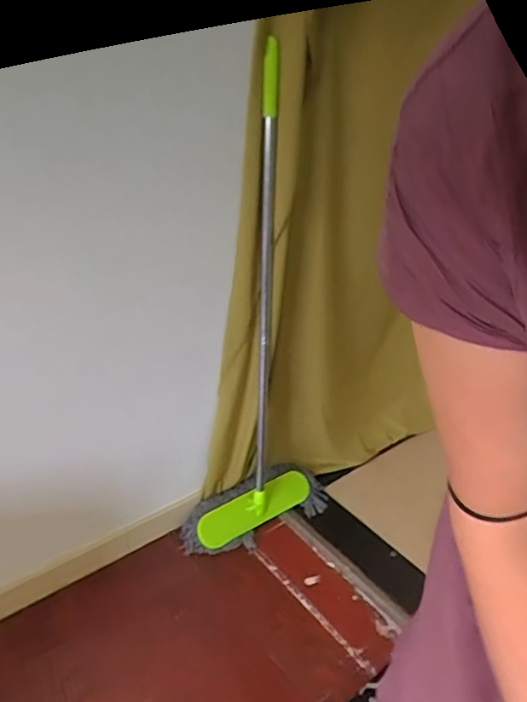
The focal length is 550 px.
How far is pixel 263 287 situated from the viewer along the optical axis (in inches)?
49.56

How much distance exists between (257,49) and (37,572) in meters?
1.24

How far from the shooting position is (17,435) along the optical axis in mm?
1043

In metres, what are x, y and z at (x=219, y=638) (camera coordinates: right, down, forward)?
(-0.100, 0.658, 1.255)

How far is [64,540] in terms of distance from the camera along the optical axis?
4.238ft

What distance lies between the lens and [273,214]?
3.786 feet

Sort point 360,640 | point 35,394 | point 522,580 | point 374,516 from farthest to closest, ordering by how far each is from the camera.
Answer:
1. point 374,516
2. point 360,640
3. point 35,394
4. point 522,580

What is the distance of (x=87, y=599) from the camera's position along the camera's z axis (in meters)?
1.32

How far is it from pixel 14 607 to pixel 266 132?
1.19 meters

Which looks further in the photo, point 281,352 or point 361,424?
point 361,424

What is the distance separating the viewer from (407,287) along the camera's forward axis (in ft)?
0.92

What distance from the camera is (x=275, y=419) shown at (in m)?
1.55

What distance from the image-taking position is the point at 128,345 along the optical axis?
1.06m

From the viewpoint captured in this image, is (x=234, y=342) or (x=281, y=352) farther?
(x=281, y=352)

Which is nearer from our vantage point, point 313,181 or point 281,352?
point 313,181

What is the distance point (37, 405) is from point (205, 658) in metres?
0.68

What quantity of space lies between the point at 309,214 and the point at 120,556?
986 millimetres

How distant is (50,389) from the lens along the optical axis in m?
0.98

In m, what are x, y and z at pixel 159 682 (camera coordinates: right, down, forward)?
(-0.219, 0.703, 1.162)

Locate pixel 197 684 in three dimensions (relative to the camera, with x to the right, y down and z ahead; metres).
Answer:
(-0.140, 0.707, 1.162)

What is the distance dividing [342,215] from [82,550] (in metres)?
1.04

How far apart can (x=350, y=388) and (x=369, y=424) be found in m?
0.16

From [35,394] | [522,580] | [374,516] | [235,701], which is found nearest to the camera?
[522,580]
